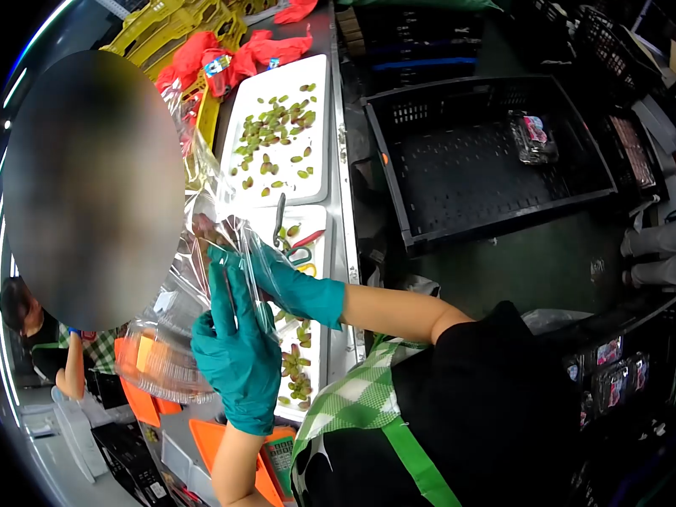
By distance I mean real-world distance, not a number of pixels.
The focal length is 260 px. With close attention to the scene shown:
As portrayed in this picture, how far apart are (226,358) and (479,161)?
824 millimetres

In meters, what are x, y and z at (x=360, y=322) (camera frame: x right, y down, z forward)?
(0.025, 0.081, 0.294)

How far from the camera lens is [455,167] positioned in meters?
0.709

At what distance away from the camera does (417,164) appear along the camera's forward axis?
0.746 m

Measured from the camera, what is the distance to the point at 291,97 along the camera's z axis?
0.646 m

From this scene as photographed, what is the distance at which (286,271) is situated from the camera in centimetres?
27.1

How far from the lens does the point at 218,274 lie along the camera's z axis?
0.729 feet

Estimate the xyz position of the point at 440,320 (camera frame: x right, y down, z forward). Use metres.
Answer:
(0.127, 0.084, 0.299)

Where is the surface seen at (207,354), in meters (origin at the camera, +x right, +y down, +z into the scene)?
(-0.118, 0.087, 0.197)

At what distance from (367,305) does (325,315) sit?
0.166 ft

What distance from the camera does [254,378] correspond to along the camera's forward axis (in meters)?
0.202

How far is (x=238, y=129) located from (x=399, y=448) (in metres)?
0.802

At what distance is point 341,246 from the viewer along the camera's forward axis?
551 mm

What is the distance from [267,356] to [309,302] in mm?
78

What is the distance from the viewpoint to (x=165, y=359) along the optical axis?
44.4cm

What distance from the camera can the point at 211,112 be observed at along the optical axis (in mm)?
702

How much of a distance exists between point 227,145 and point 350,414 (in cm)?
71.3

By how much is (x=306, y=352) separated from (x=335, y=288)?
30.5 centimetres
